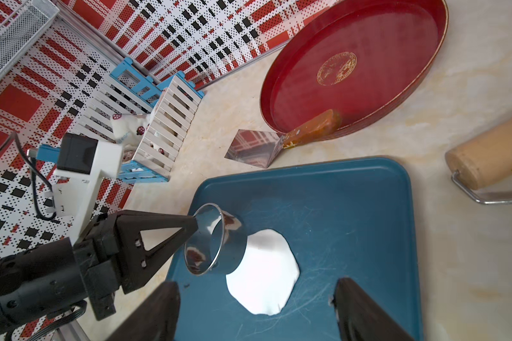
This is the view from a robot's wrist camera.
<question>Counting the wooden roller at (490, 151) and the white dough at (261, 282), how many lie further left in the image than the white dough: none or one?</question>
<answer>none</answer>
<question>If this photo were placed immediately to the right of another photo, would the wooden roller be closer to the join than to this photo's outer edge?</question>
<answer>no</answer>
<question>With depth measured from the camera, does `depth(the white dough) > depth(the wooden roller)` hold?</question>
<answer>yes</answer>
